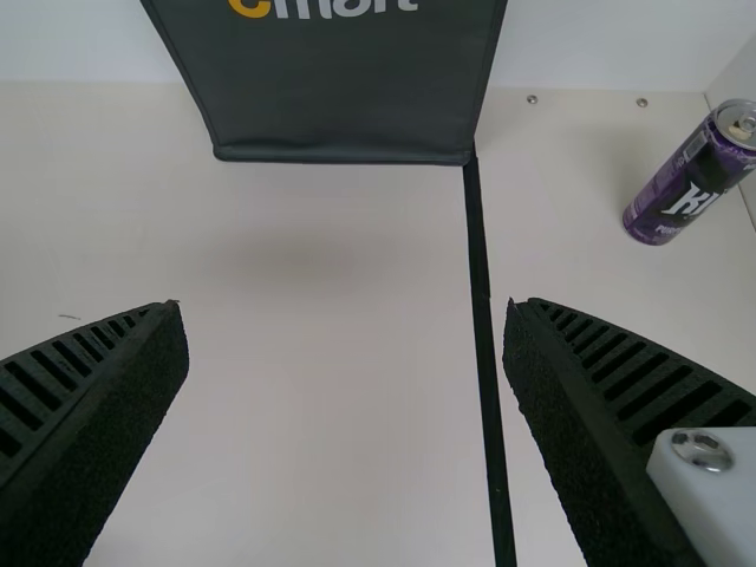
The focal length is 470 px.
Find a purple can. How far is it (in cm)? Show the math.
Position in the image: (715, 158)
Opposite edges: (675, 151), (720, 196)
Apparent span = sqrt((720 - 675)**2 + (196 - 151)**2) = 64 px
Physical span ~ 5.4 cm
Distance from the camera = focal length * physical span / apparent span = 470 * 5.4 / 64 = 39.7 cm
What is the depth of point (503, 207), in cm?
51.6
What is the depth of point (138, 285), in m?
0.47
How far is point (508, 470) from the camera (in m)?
0.40
